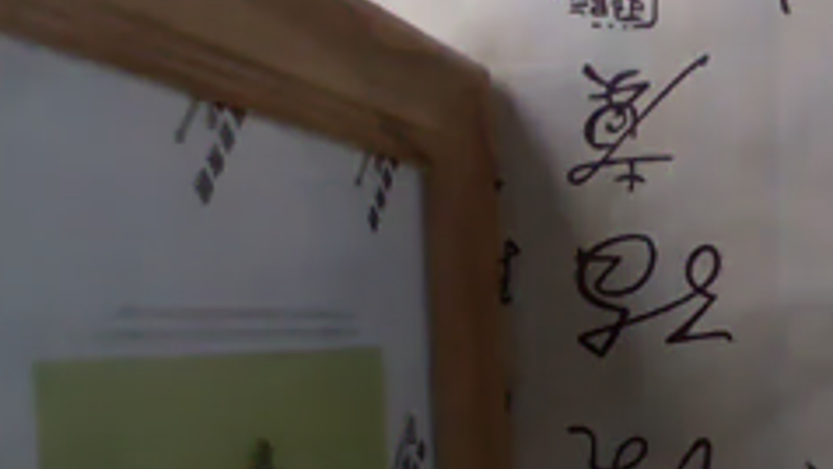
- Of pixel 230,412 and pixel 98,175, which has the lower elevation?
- Pixel 230,412.
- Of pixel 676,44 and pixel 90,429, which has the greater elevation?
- Pixel 90,429.
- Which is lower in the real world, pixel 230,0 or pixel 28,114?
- Pixel 230,0.
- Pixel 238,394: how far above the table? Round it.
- 7 in.
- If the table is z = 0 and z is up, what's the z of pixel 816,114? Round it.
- 0 in.
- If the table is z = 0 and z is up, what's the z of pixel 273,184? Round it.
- 6 in.
